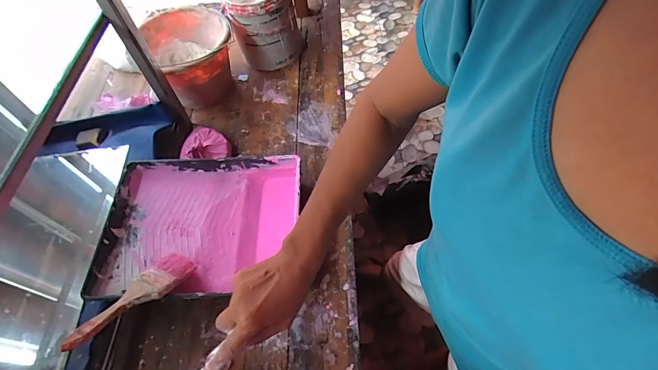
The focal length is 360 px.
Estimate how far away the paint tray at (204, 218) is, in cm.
68.9
